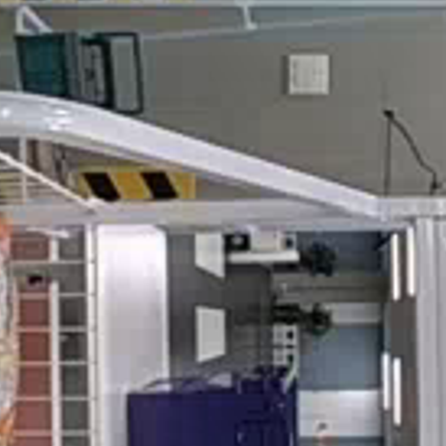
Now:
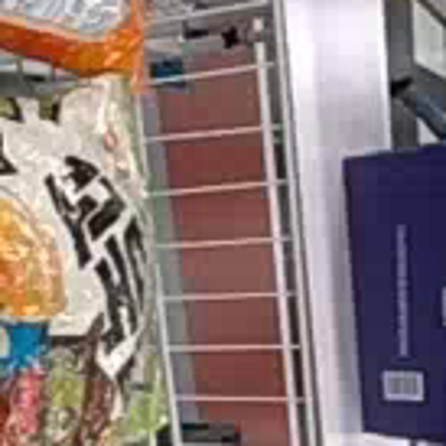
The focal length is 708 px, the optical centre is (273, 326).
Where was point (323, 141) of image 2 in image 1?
[113, 379]
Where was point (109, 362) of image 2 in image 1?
out of view
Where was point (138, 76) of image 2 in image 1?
[5, 428]
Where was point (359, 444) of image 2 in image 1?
out of view
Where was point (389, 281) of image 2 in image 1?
out of view
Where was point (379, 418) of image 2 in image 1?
out of view
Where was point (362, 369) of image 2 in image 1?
out of view
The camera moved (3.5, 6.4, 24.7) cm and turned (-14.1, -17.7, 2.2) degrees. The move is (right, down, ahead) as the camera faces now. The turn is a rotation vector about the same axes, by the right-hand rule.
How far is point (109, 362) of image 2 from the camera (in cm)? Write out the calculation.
Same point in image 1: out of view, so can't triangulate
Depth ≈ 27.3 cm
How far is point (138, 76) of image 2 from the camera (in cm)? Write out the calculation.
Same point in image 1: (5, 428)
Lens distortion: small
Corrected for the turn = (5, 428) rotated by (14.1, 17.7, -2.2) degrees = (238, 256)
Shift in y = 256 - 76 = 180 px
Pixels from centre = 256 - 326 = -70 px
Depth = (focal length · move down - pixels from centre · move ahead) / shift = (708 · 6.4 - (-70) · 24.7) / 180 = (4531.2 - (-1729)) / 180 = 6260.2 / 180 = 34.8 cm
